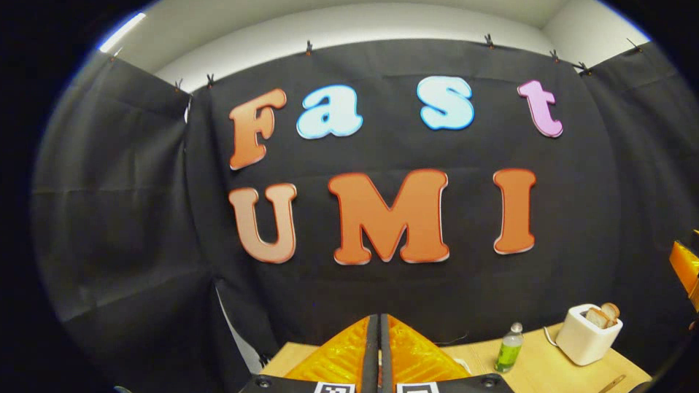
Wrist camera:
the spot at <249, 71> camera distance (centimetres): 87.8
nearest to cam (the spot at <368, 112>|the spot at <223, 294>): spot at <368, 112>
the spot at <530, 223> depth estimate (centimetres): 56.2
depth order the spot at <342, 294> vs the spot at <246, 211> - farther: spot at <246, 211>
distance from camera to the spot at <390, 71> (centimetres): 70.0
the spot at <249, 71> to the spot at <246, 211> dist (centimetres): 74.0
